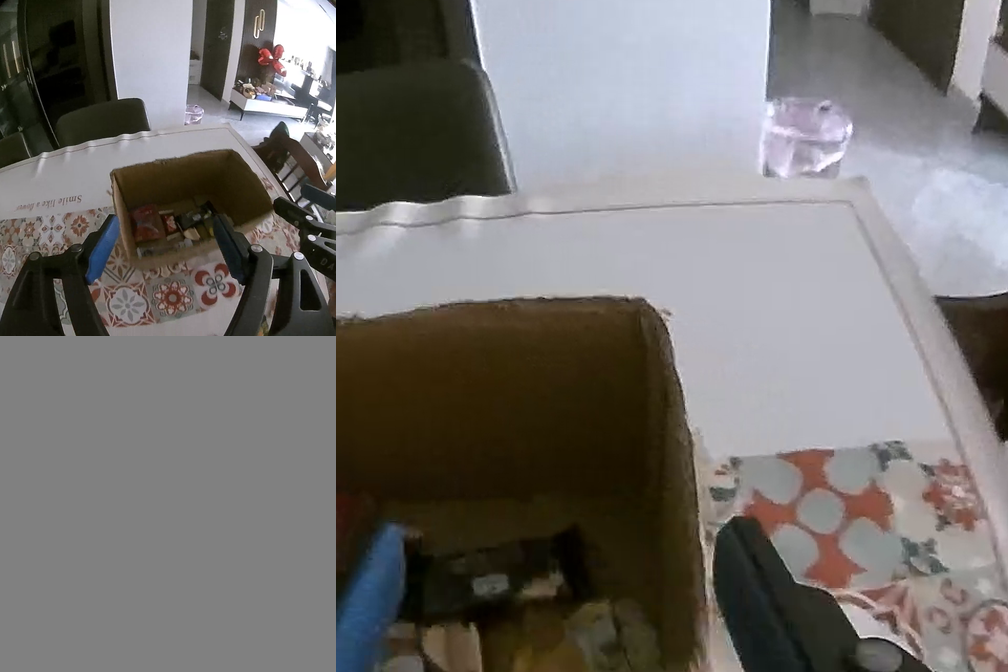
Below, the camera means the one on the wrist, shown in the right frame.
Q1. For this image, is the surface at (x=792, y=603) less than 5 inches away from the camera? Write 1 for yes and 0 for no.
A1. 1

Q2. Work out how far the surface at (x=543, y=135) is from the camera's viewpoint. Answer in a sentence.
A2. In camera coordinates, the surface at (x=543, y=135) has a depth of 52.3 inches.

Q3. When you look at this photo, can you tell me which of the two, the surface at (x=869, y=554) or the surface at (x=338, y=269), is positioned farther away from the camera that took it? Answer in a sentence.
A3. Ranking the surface at (x=869, y=554) and the surface at (x=338, y=269) by depth, the farther comes out as the surface at (x=338, y=269).

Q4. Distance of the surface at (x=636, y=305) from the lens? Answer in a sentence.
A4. Seen from the camera, the surface at (x=636, y=305) lies at a depth of 9.7 inches.

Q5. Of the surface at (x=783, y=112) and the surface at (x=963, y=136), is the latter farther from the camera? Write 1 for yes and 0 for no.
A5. 1

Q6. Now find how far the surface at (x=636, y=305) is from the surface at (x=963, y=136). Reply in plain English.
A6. Straight-line distance, the surface at (x=963, y=136) to the surface at (x=636, y=305): 93.7 inches.

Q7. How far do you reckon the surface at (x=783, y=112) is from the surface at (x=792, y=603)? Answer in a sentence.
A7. The direct distance between the surface at (x=783, y=112) and the surface at (x=792, y=603) works out to 68.8 inches.

